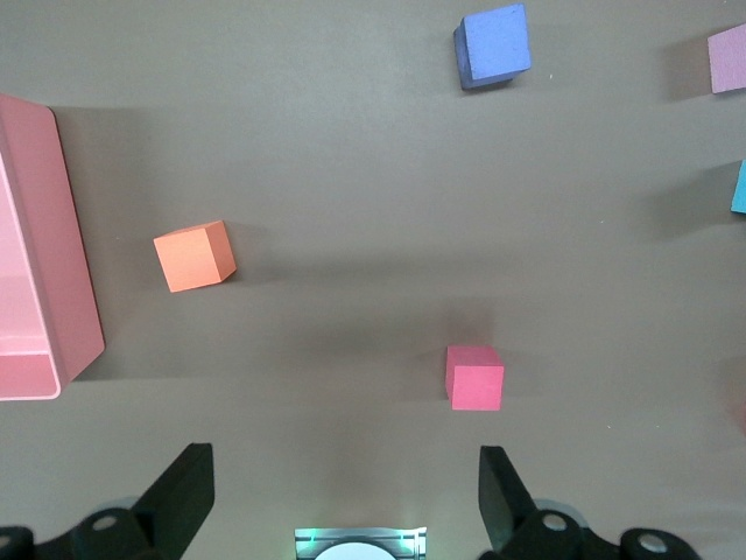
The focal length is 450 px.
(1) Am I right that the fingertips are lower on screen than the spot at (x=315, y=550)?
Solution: no
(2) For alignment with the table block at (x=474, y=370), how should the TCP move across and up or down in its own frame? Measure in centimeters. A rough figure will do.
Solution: 13 cm to the right and 7 cm down
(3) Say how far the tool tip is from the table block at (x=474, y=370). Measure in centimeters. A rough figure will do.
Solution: 39 cm
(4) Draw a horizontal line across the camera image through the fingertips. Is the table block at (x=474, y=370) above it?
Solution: yes
